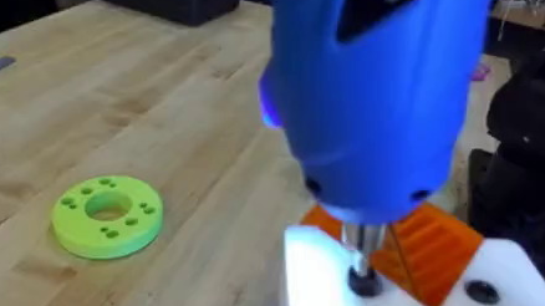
**Can you estimate how wide the yellow-green disc at 108,209 actually is, in mm? Tell me briefly.**
Just about 88 mm.

**From the camera, how far is the yellow-green disc at 108,209, in mm? Answer in a sentence.**
It's 403 mm away.

